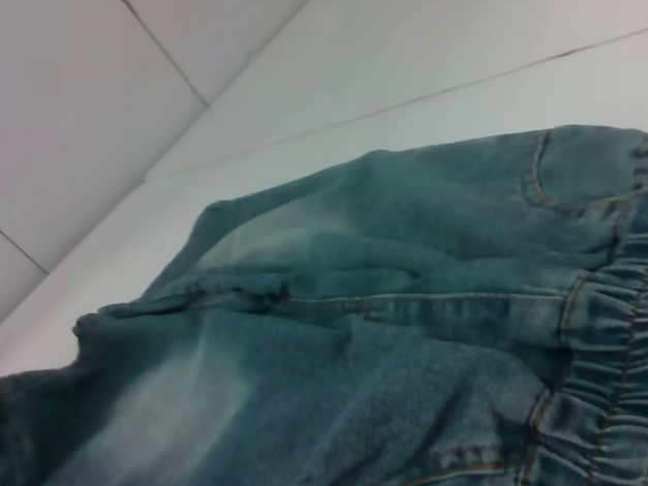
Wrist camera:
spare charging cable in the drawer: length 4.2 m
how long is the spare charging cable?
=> The spare charging cable is 4.2 m long.
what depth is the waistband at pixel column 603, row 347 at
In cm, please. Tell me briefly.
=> 25.1 cm from the camera.
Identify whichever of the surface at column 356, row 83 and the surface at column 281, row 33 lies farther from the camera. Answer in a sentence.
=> The surface at column 281, row 33 lies farther out.
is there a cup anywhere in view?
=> no, no cup
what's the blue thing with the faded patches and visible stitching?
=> a denim garment
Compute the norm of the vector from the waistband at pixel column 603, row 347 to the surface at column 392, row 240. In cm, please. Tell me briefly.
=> 17.0 cm
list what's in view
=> A blue denim garment lying on a pale tiled or panelled surface.
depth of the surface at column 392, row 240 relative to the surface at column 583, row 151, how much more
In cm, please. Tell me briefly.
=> by 6.2 cm
